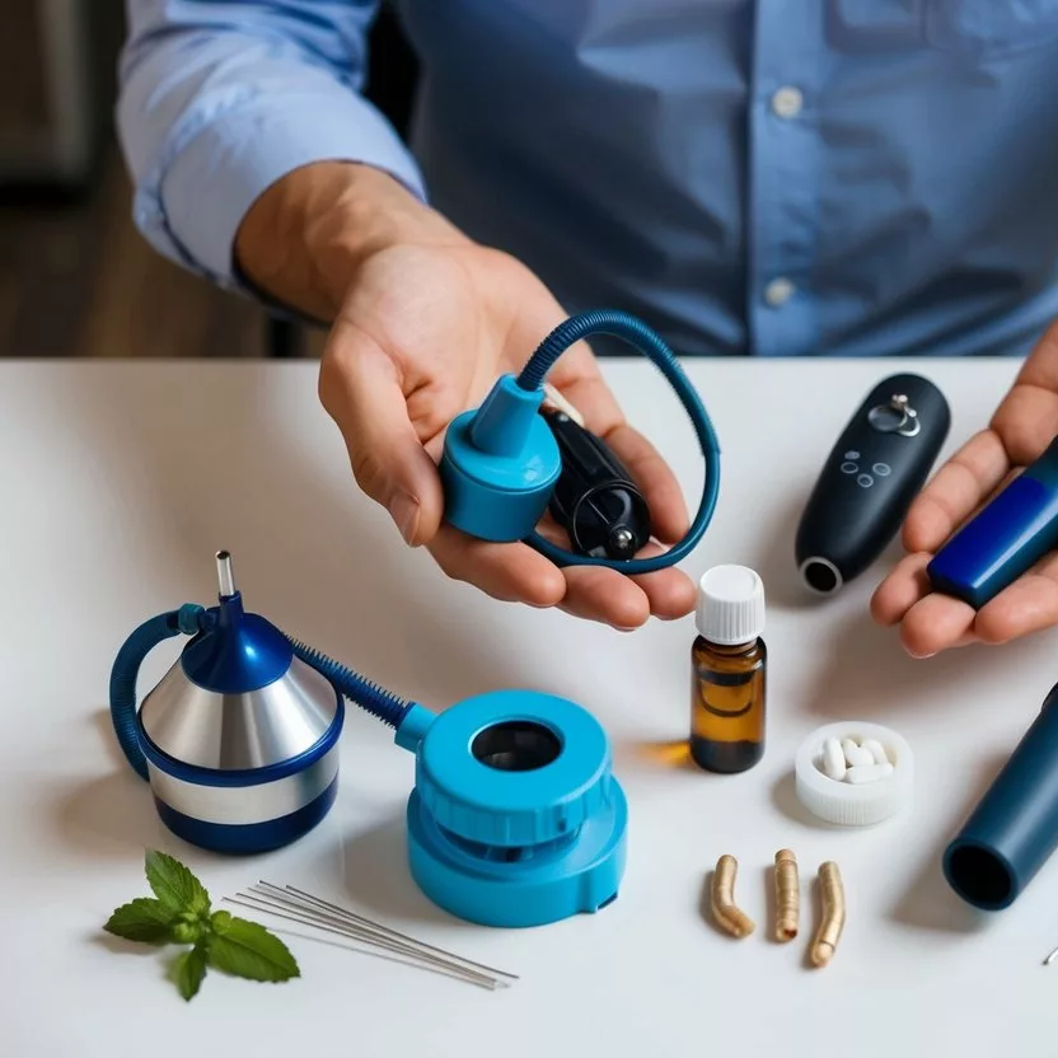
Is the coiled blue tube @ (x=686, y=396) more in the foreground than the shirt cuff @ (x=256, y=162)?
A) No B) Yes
B
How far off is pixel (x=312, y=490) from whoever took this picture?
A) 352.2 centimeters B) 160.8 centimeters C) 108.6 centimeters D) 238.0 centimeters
C
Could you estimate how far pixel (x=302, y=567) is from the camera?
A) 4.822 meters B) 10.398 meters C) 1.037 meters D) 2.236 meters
C
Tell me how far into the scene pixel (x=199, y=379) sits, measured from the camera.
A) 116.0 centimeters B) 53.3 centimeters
A
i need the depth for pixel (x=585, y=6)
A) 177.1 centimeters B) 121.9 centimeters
B
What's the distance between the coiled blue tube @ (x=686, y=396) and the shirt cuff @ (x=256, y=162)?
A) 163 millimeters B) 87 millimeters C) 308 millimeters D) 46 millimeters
C
